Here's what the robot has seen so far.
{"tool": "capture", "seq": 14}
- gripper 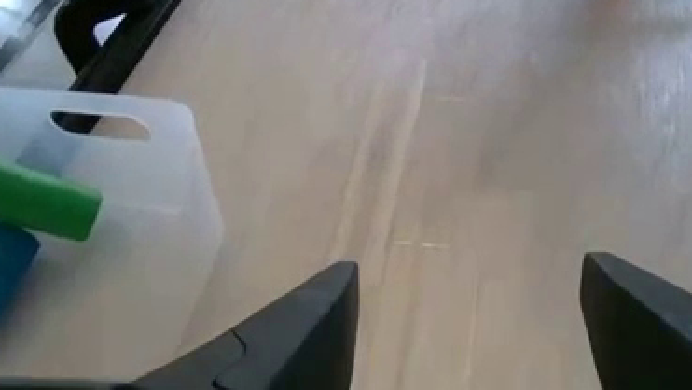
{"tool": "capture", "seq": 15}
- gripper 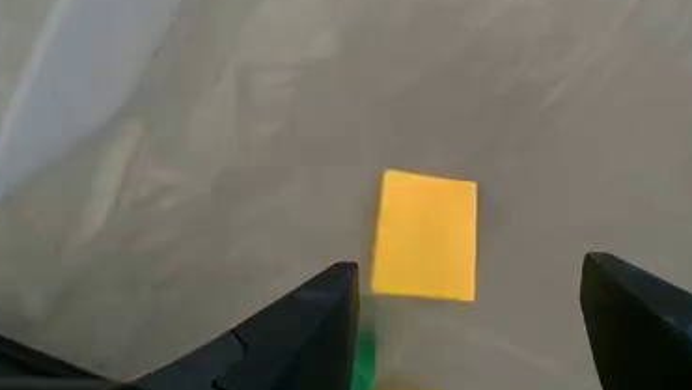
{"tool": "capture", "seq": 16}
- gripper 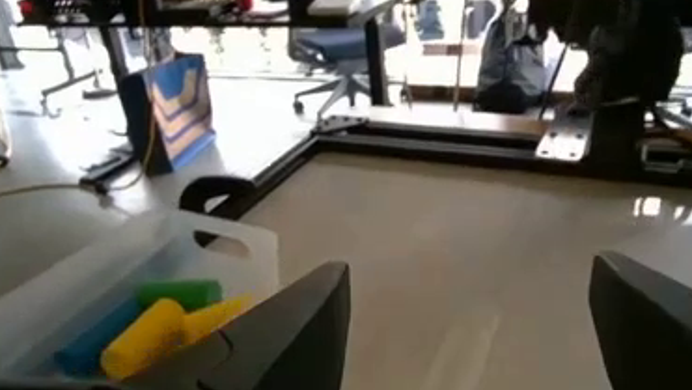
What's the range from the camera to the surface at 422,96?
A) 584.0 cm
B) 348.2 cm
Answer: B) 348.2 cm
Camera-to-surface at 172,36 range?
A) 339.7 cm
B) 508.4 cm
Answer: A) 339.7 cm
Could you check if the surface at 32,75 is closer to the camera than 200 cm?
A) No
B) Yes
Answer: A) No
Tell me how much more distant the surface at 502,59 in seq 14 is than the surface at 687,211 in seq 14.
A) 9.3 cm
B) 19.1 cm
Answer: A) 9.3 cm
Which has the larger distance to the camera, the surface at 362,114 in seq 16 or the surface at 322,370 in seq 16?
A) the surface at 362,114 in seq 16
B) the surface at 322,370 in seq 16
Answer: A) the surface at 362,114 in seq 16
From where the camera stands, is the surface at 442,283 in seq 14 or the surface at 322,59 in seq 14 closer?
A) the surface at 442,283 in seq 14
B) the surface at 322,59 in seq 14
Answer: A) the surface at 442,283 in seq 14
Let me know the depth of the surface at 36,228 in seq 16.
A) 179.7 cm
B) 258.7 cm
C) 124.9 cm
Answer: B) 258.7 cm
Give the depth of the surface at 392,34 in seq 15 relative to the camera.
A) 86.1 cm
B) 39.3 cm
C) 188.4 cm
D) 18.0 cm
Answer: D) 18.0 cm
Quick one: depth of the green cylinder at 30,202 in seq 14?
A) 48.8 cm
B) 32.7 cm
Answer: B) 32.7 cm
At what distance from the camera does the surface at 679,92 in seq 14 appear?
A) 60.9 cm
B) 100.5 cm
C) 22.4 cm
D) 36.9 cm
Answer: D) 36.9 cm
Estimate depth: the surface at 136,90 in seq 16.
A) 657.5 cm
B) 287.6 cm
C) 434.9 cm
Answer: B) 287.6 cm
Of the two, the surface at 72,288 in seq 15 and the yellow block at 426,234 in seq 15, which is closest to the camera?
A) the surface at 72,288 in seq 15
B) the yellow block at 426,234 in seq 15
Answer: B) the yellow block at 426,234 in seq 15
